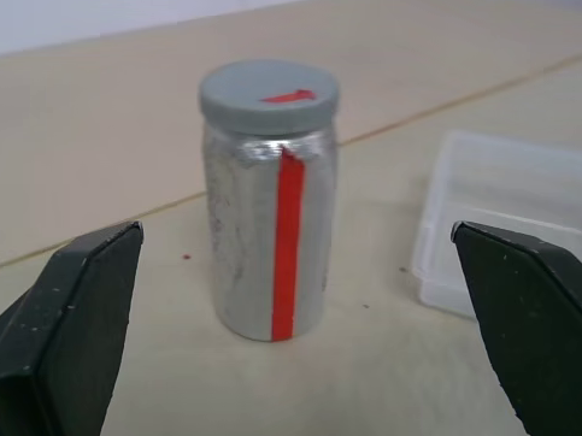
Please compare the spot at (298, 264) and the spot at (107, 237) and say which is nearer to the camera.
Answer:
the spot at (107, 237)
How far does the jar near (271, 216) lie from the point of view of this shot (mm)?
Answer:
173 mm
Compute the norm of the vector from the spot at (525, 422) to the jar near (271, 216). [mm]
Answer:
109 mm
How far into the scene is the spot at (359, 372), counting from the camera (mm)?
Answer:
199 mm
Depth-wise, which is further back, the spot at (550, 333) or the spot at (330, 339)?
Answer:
the spot at (330, 339)
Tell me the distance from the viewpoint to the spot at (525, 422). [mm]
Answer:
81 mm
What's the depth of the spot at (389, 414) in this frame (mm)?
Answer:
183 mm
